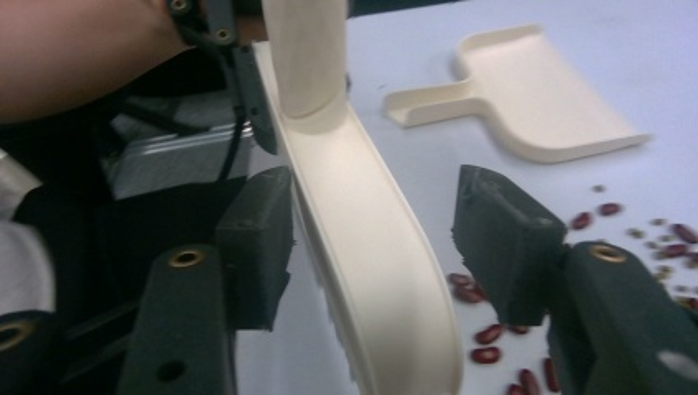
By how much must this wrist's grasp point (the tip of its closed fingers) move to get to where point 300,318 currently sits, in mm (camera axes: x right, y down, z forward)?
(-39, 69, 110)

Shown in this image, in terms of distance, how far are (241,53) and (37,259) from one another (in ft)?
0.84

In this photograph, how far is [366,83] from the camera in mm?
364

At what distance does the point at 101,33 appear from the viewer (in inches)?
10.34

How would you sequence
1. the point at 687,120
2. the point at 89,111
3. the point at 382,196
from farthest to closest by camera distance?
the point at 89,111 → the point at 687,120 → the point at 382,196

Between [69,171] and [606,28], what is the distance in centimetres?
57.1

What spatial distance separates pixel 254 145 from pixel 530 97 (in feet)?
0.83

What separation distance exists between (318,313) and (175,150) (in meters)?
1.15

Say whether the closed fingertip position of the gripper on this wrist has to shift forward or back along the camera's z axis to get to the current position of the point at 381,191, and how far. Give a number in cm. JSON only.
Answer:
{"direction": "back", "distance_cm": 2.5}

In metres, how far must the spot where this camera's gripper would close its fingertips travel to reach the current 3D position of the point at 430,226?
0.15

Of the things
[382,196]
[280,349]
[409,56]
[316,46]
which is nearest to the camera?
[382,196]

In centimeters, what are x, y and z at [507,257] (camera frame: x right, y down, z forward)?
(3.3, 1.3, 7.5)

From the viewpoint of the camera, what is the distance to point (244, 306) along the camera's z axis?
72mm

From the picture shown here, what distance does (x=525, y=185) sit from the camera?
0.27 metres

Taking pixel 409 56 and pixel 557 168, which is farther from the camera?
pixel 409 56

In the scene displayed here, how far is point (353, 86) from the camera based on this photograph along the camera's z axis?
36.3cm

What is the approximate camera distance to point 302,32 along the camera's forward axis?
0.10 m

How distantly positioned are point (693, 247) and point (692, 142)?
0.334ft

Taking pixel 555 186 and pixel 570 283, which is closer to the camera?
pixel 570 283

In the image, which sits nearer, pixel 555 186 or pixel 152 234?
pixel 555 186

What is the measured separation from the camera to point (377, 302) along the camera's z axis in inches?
2.90

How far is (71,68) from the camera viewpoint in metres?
0.28

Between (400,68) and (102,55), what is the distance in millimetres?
264

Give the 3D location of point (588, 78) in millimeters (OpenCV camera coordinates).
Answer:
(224, -111, 331)

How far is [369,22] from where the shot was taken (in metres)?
0.44

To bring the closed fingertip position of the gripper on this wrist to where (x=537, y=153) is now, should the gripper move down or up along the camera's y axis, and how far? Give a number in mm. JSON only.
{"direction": "up", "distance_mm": 39}

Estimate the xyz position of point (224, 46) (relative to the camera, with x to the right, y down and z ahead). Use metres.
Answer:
(-0.052, -0.064, 0.151)
